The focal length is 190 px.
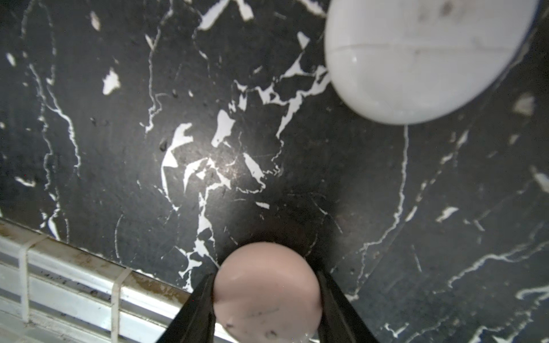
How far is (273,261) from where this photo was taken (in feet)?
0.25

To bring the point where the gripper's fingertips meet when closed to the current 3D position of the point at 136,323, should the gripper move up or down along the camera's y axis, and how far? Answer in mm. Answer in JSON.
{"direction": "down", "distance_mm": 25}

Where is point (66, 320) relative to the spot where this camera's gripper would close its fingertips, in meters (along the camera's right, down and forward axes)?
(-0.111, 0.025, 0.011)

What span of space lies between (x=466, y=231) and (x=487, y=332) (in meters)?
0.05

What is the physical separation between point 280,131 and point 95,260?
106 mm

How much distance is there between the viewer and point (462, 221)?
0.07 meters

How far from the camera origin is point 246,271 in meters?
0.07

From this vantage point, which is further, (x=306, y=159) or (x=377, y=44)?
(x=306, y=159)

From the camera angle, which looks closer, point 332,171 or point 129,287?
point 332,171

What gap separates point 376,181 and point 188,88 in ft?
0.25

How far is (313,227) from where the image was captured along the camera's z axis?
0.08 m

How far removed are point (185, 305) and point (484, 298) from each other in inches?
4.98

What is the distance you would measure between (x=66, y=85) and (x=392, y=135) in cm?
12.1

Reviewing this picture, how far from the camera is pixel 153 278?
0.09 m

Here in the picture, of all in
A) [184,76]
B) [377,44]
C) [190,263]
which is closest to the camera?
[377,44]

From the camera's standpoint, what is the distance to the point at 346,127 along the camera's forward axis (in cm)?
6.8

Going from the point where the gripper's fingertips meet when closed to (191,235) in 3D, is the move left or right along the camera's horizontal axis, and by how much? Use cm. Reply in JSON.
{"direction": "left", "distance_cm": 3.3}

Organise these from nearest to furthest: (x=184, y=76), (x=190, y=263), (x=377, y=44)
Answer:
(x=377, y=44), (x=184, y=76), (x=190, y=263)

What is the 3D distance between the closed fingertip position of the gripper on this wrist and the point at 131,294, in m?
0.07

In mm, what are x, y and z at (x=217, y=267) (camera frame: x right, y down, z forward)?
(-22, 40, 88)

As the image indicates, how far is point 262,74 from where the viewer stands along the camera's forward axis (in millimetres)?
65

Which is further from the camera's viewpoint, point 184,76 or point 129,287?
point 129,287

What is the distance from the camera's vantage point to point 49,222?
0.09m

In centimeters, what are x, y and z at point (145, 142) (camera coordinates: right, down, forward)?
(-4.7, -1.1, 7.6)

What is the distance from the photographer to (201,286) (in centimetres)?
8.1

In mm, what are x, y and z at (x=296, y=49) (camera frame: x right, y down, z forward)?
(10, -38, 62)

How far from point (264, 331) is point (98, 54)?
0.11m
